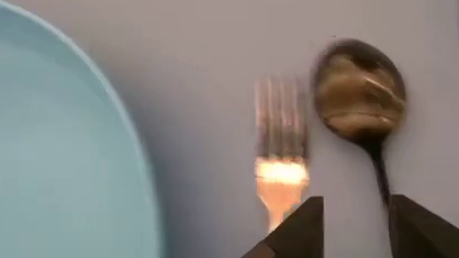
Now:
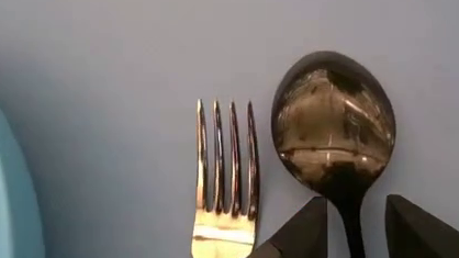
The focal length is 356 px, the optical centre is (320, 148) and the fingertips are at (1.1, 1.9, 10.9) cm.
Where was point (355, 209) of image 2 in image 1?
[378, 150]
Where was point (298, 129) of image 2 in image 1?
[331, 100]
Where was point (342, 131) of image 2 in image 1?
[365, 100]
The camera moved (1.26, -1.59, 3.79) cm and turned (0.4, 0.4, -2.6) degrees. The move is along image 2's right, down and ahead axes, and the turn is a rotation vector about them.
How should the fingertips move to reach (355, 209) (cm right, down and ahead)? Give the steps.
Same point in image 1: (378, 150)
Lens distortion: small
Without the rotation = (378, 150) rotated by (-0.4, -0.4, 2.6) degrees = (375, 155)
Disparity in y = 155 - 209 = -54 px
Pixels from centre = 155 - 148 = 7 px
Depth = (focal length × move down - pixels from centre × move ahead) / disparity = (356 × (-1.59) - 7 × 3.79) / (-54) = (-566.04 - 26.53) / (-54) = -592.57 / (-54) = 11.0 cm
Right of the camera = (x - centre x) × depth / focal length = (355 - 320) × 11.0 / 356 = 1.1 cm
Down from the camera = (y - centre y) × depth / focal length = (209 - 148) × 11.0 / 356 = 1.9 cm
Offset = (right, down, depth) - fingertips = (1.1, 1.9, 11.0) - (1.1, 1.9, 10.9) = (0.0, 0.0, 0.1) cm
If I closed now, would that point be between the fingertips? yes
